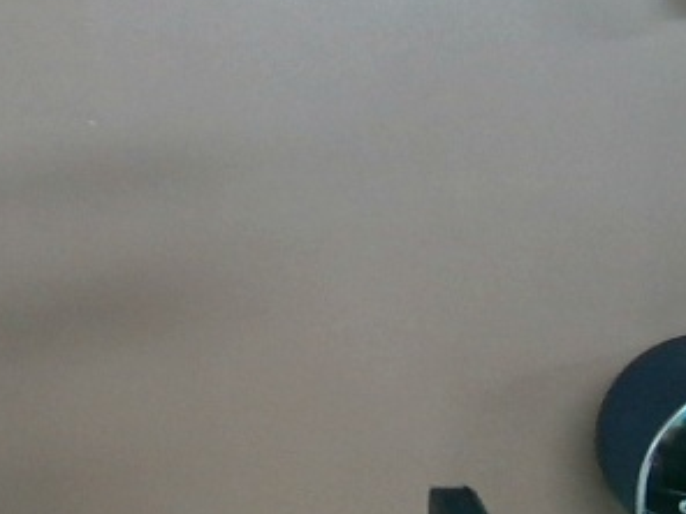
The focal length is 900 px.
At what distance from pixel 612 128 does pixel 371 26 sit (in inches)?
7.27

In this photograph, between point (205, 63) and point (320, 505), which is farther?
point (320, 505)

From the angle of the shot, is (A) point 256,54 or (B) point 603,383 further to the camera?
(B) point 603,383

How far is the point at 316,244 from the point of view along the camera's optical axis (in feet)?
2.130

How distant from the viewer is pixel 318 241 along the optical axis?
64.9cm

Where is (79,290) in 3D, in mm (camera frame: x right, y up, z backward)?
(-191, -25, -639)

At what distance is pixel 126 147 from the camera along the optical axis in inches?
24.21

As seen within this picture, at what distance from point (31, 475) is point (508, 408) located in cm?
36.3

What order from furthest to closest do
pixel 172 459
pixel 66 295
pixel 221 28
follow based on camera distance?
pixel 172 459
pixel 66 295
pixel 221 28

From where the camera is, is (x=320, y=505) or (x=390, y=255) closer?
(x=390, y=255)

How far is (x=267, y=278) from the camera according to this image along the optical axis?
0.652m

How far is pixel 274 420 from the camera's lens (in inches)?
26.88

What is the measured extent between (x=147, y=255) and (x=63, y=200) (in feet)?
0.235

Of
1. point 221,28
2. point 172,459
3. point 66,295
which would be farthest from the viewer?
point 172,459

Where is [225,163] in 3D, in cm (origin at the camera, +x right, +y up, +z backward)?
(-8.3, 6.6, -62.6)

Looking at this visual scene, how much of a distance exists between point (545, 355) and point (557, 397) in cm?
3.4

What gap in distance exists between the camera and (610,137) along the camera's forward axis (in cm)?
65.2

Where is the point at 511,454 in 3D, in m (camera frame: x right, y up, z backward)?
(0.123, -0.147, -0.711)

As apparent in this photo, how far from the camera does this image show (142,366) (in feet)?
2.166

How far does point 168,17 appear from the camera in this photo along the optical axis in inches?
23.40

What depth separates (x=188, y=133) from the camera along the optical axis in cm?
61.7

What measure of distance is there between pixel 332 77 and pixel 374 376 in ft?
0.731

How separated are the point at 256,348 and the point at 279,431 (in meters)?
0.068
